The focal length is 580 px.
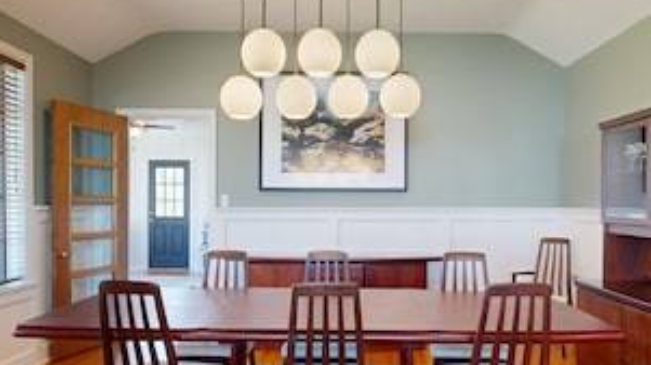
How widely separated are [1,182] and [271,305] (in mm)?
2525

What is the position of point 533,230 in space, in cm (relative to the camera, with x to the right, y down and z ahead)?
(199, 47, 551)

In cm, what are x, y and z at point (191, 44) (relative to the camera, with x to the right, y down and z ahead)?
(-124, -125, 568)

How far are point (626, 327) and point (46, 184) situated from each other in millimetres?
4200

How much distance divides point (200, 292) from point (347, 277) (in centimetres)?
94

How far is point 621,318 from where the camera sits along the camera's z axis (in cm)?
308

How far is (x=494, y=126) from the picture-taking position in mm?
5618

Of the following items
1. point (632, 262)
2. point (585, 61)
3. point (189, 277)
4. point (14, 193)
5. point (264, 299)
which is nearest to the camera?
point (264, 299)

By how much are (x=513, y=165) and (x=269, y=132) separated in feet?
7.69

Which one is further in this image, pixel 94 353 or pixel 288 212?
pixel 288 212

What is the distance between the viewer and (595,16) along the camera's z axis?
4555mm

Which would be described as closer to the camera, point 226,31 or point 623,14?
point 623,14

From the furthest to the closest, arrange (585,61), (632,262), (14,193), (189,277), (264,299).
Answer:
(189,277) > (585,61) > (14,193) > (632,262) > (264,299)

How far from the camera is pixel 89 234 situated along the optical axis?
15.9ft

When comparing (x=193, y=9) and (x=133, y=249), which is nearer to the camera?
(x=193, y=9)

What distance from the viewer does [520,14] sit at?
5.07 metres

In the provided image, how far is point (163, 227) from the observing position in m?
10.2

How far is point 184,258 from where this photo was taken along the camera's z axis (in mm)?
10045

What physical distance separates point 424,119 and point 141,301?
155 inches

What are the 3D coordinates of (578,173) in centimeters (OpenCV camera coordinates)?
(226, -6, 520)

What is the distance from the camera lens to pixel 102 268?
498 cm

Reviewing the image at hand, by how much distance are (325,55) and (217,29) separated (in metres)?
3.14

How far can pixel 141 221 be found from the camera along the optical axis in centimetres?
1019
